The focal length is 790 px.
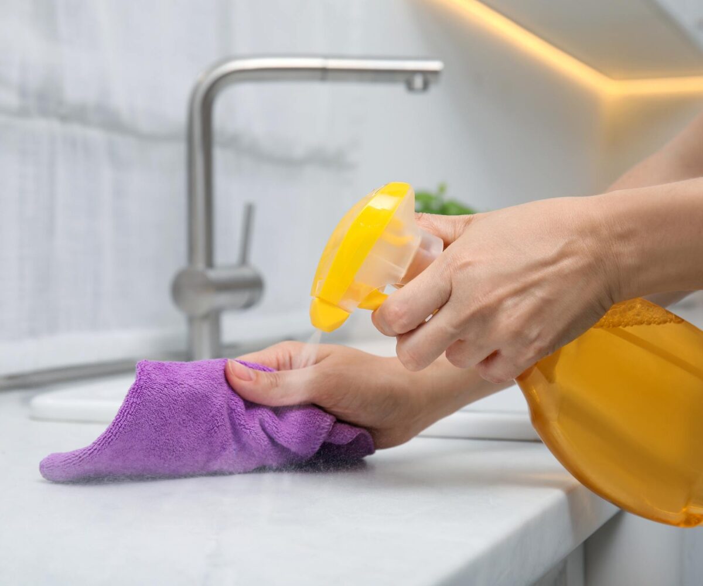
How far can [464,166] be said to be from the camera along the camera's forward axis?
1334mm

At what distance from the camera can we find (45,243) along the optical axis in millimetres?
667

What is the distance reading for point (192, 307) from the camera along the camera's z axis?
2.34ft

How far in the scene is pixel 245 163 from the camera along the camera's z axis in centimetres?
91

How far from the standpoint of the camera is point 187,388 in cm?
38

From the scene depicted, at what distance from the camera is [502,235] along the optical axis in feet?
1.12

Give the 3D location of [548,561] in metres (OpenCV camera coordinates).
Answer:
(0.09, 0.12, 0.34)

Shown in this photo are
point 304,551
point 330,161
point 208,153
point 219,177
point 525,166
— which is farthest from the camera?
point 525,166

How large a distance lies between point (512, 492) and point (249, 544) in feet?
0.44

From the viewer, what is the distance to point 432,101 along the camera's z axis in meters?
1.26

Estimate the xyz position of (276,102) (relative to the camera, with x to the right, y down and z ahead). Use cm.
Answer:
(-9, -23, 96)

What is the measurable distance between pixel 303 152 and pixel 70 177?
376mm

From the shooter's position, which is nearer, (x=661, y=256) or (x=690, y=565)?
(x=661, y=256)

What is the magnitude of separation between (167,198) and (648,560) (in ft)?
1.81

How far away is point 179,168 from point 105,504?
0.53 metres

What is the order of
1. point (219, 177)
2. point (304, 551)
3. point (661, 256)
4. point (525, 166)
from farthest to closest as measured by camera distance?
point (525, 166) > point (219, 177) > point (661, 256) > point (304, 551)

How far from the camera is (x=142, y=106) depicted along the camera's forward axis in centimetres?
77

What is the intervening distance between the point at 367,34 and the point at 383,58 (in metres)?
0.43

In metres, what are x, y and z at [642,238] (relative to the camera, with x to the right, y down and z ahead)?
(0.13, -0.02, 0.34)

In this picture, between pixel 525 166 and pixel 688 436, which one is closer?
pixel 688 436

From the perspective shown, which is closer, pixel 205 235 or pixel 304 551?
pixel 304 551

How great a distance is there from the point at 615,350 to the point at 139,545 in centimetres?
24

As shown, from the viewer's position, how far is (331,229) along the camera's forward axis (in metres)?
1.05
